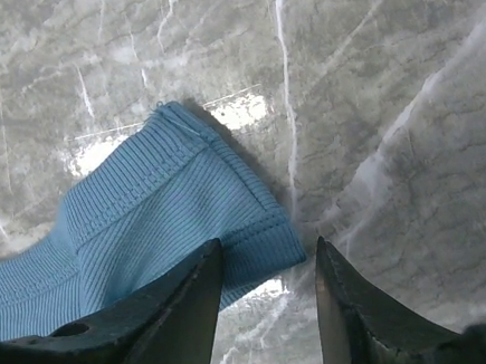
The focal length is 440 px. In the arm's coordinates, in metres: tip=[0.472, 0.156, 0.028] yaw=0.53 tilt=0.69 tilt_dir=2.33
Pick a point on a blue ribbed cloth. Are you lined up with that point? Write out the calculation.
Blue ribbed cloth: at (173, 189)
Where the gripper would land if it went straight down: (270, 246)
Offset right in the image ~ -0.034 m
Offset up in the image ~ 0.020 m
Image right, in the arm's axes = (cos(yaw), sin(yaw)) = (cos(0.53), sin(0.53)) = (0.863, 0.506)
Image up, in the arm's axes = (-sin(yaw), cos(yaw)) = (-0.506, 0.863)
Move = offset right * image right + offset up * image up = -0.034 * (0.863, 0.506) + 0.020 * (-0.506, 0.863) = (-0.039, 0.000) m
Target = tip + move = (0.472, 0.156) + (-0.039, 0.000) = (0.433, 0.156) m
Distance to move = sqrt((-0.039)**2 + 0.000**2) = 0.039 m
Lined up (within 0.02 m)? 0.039 >= 0.02, so no
